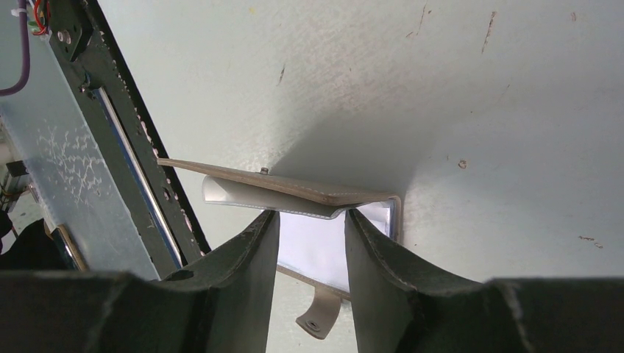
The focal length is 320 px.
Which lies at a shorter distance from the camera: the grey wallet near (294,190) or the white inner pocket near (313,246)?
The grey wallet.

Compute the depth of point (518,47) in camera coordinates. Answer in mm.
124 millimetres.

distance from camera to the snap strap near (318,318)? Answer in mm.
211 millimetres.

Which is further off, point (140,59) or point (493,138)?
Point (140,59).

